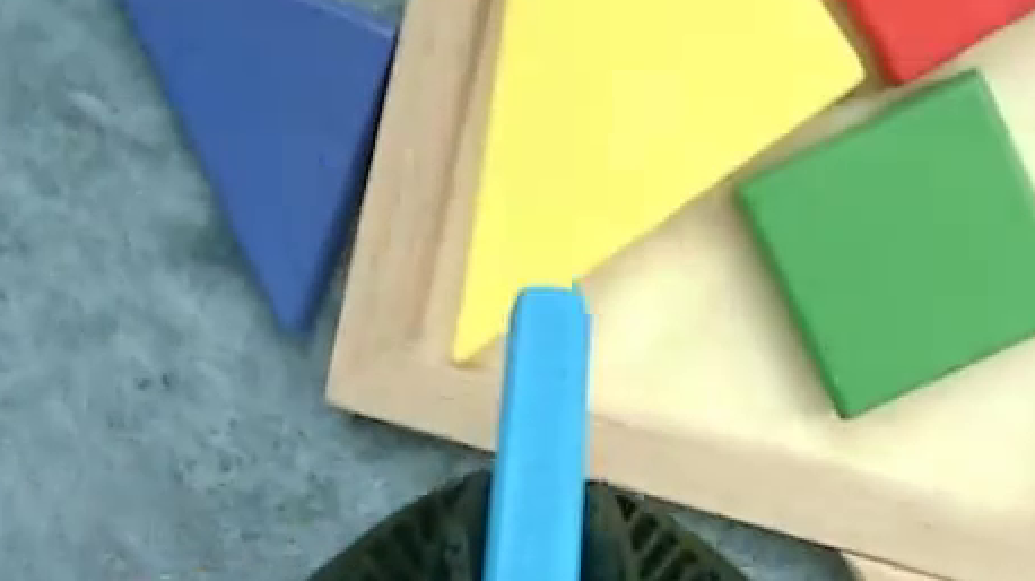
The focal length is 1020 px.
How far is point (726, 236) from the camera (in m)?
0.143
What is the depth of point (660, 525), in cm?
11.4
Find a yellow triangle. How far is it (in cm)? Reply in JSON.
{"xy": [629, 44], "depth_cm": 13.4}
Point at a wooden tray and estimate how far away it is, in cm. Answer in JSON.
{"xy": [798, 487], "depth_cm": 14.3}
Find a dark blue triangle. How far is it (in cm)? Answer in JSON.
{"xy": [258, 77], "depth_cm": 14.1}
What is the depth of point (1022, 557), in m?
0.141
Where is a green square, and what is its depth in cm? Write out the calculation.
Location: (909, 240)
Edge pixels: (786, 305), (1031, 188)
Apparent span = sqrt((1031 - 786)**2 + (305 - 188)**2) = 272 px
Physical span ~ 3.4 cm
Distance from the camera = focal length * physical span / apparent span = 1020 * 3.4 / 272 = 12.8 cm
